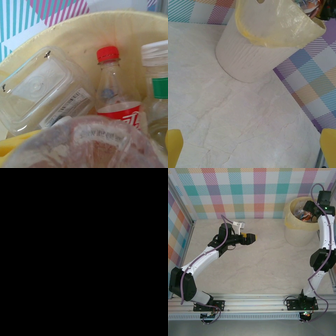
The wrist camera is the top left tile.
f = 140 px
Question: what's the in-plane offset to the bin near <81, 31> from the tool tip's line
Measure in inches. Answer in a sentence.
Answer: Shift 1.4 inches left and 2.1 inches up.

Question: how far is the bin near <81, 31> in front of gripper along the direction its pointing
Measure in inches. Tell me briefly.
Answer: Close to 5.6 inches.

